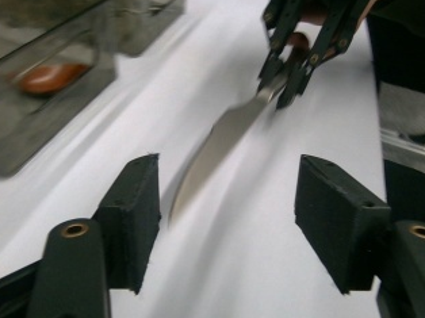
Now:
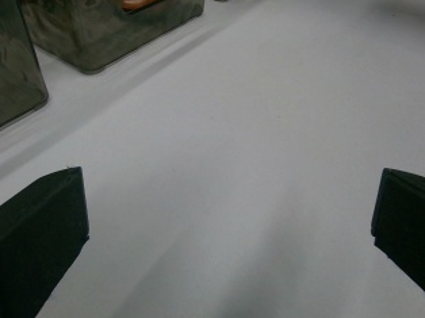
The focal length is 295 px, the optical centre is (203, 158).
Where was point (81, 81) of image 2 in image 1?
out of view
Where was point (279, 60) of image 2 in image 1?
[198, 116]
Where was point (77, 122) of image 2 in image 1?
[1, 240]
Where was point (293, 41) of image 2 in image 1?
[209, 91]
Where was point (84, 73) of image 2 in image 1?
[0, 176]
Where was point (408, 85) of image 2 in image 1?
[315, 120]
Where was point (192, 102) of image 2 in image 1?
hidden
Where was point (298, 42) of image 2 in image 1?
[214, 91]
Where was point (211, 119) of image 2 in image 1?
hidden
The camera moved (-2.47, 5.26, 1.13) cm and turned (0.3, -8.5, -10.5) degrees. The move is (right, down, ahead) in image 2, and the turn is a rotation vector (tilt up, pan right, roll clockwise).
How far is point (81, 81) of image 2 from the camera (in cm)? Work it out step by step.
In image 1: out of view, so can't triangulate
Depth by eye ~ 20.8 cm
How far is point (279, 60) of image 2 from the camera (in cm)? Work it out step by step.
In image 1: (198, 116)
Lens distortion: small
With the camera's turn undone = (198, 116) rotated by (-0.3, 8.5, 10.5) degrees = (249, 121)
Parallax in y = 121 - 60 = 61 px
Pixels from centre = 121 - 158 = -37 px
Depth = (focal length * move down - pixels from centre * move ahead) / parallax = (295 * 5.26 - (-37) * 1.13) / 61 = (1551.7 - (-41.81)) / 61 = 1593.51 / 61 = 26.1 cm
